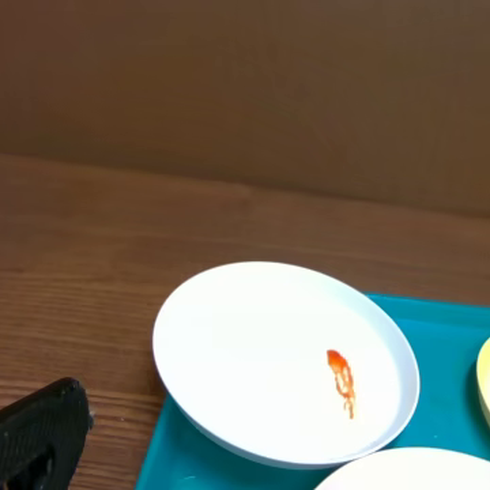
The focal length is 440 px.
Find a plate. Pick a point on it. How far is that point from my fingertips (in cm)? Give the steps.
Where the fingertips would meet: pixel (297, 402), depth ~ 9.5 cm
Plate: pixel (286, 361), depth ~ 32.7 cm
Ahead = object depth - fingertip depth = 32.7 - 9.5 = 23.2 cm
Right of the fingertips ~ -1.0 cm
Down from the fingertips ~ 5.1 cm
Distance = sqrt(ahead**2 + right**2 + down**2) = sqrt(23.2**2 + (-1.0)**2 + 5.1**2) = 23.8 cm
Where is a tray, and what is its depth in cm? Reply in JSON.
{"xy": [445, 327], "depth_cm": 39.2}
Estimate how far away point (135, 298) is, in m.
0.374
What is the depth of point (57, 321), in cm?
33.8
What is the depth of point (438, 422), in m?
0.302
